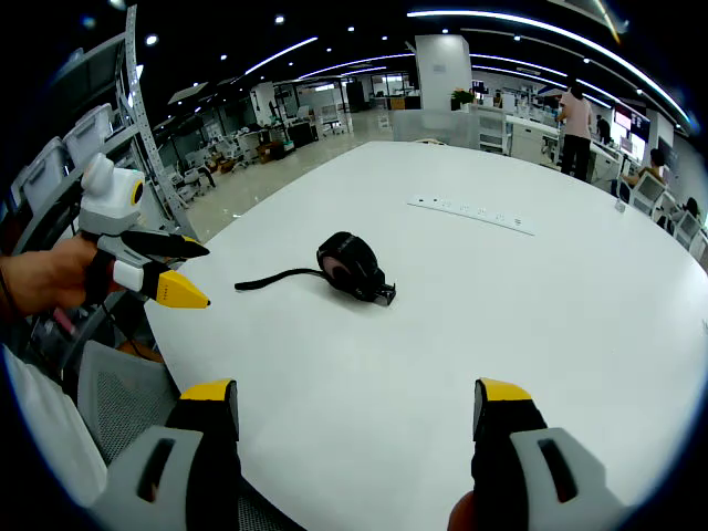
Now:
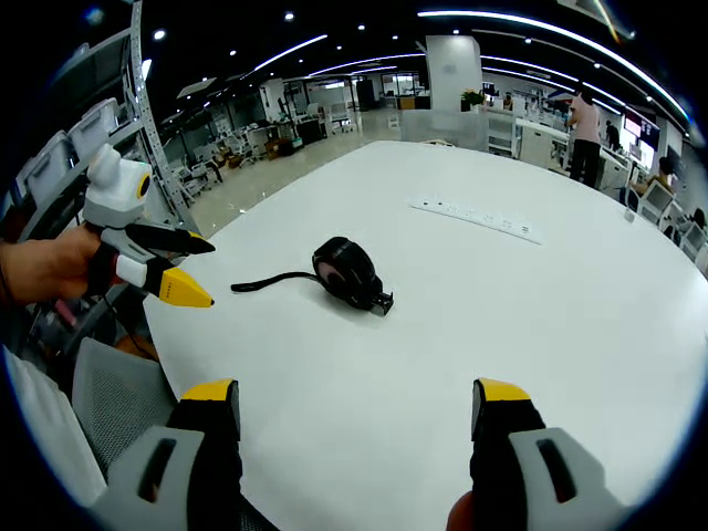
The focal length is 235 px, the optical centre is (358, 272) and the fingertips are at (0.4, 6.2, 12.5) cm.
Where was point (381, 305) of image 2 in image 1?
[384, 296]
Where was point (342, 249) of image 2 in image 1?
[346, 243]
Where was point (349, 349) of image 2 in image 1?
[351, 344]
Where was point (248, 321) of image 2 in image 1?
[249, 320]
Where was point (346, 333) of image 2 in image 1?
[349, 328]
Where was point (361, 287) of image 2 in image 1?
[365, 279]
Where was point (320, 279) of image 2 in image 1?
[324, 274]
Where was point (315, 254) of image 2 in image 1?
[320, 249]
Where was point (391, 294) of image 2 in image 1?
[393, 285]
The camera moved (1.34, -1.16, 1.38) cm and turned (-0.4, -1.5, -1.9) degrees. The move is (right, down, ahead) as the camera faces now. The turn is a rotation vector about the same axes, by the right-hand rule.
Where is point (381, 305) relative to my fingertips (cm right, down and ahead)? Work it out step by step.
In image 1: (384, 296)
Lens distortion: small
With the camera's turn undone = (384, 296) rotated by (0.4, 1.5, 1.9) degrees = (389, 295)
Shift in y = 295 - 305 = -10 px
Pixels from centre = 295 - 272 = 23 px
Depth = (focal length * move down - pixels from centre * move ahead) / shift = (235 * (-1.16) - 23 * 1.38) / (-10) = (-272.6 - 31.74) / (-10) = -304.34 / (-10) = 30.4 cm
Right of the camera = (x - centre x) * depth / focal length = (381 - 358) * 30.4 / 235 = 3.0 cm
Down from the camera = (y - centre y) * depth / focal length = (305 - 272) * 30.4 / 235 = 4.3 cm
Offset = (right, down, depth) - fingertips = (3.0, 4.3, 30.4) - (0.4, 6.2, 12.5) = (2.6, -1.9, 17.9) cm
Would the fingertips close on that exact spot? no
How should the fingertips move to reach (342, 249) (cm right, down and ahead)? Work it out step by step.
In image 1: (346, 243)
Lens distortion: small
With the camera's turn undone = (346, 243) rotated by (0.4, 1.5, 1.9) degrees = (353, 241)
Shift in x = 353 - 342 = 11 px
Pixels from centre = 353 - 358 = -5 px
Depth = (focal length * move right - pixels from centre * move ahead) / shift = (235 * 1.34 - (-5) * 1.38) / 11 = (314.9 - (-6.9)) / 11 = 321.8 / 11 = 29.3 cm
Right of the camera = (x - centre x) * depth / focal length = (342 - 358) * 29.3 / 235 = -2.0 cm
Down from the camera = (y - centre y) * depth / focal length = (249 - 272) * 29.3 / 235 = -2.9 cm
Offset = (right, down, depth) - fingertips = (-2.0, -2.9, 29.3) - (0.4, 6.2, 12.5) = (-2.4, -9.1, 16.8) cm
Would the fingertips close on that exact spot? no
